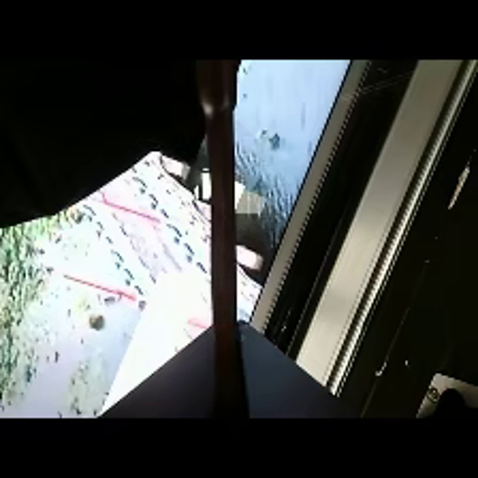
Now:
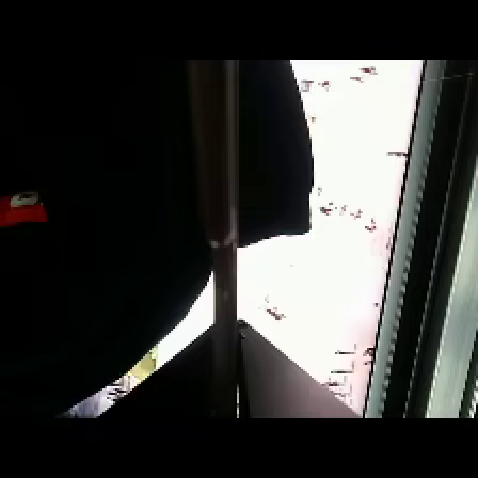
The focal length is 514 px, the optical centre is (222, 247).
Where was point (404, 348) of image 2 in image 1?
[314, 233]
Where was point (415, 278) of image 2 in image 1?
[337, 165]
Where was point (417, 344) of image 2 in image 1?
[327, 233]
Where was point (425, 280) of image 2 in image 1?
[347, 171]
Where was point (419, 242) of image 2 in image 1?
[348, 130]
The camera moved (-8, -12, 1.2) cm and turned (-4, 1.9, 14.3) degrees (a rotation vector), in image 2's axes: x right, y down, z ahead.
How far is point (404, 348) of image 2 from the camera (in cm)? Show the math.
Same point in image 1: (314, 233)
Lens distortion: small
Without the rotation = (314, 233) rotated by (4, -1.9, -14.3) degrees = (286, 177)
Shift in y = 177 - 348 = -171 px
Pixels from centre = 177 - 247 = -70 px
Depth = (focal length · move down - pixels from centre · move ahead) / shift = (514 · (-12) - (-70) · 1.2) / (-171) = (-6168 - (-84)) / (-171) = -6084 / (-171) = 35.6 cm
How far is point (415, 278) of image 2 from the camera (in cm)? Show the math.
Same point in image 1: (337, 165)
Lens distortion: small
Without the rotation = (337, 165) rotated by (4, -1.9, -14.3) degrees = (293, 105)
Shift in y = 105 - 278 = -173 px
Pixels from centre = 105 - 247 = -142 px
Depth = (focal length · move down - pixels from centre · move ahead) / shift = (514 · (-12) - (-142) · 1.2) / (-173) = (-6168 - (-170.4)) / (-173) = -5997.6 / (-173) = 34.7 cm
